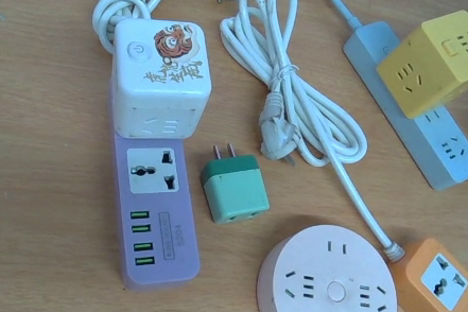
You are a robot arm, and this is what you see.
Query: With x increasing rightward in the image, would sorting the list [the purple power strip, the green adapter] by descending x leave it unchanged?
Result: no
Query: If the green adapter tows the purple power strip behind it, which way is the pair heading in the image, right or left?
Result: right
